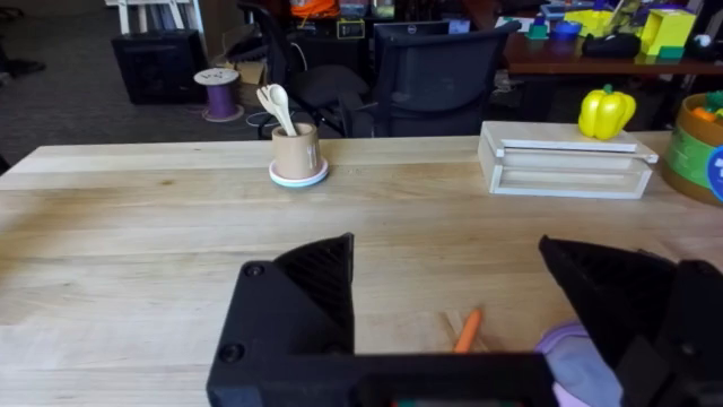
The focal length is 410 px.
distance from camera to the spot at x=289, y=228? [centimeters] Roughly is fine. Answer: 44 cm
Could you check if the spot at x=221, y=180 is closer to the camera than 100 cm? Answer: Yes
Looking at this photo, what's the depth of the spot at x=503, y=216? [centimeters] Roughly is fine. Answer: 45 cm
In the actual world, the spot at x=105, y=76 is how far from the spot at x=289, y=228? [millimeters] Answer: 3399 mm
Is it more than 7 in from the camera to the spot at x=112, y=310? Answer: Yes
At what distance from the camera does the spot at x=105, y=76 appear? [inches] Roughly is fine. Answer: 122 in
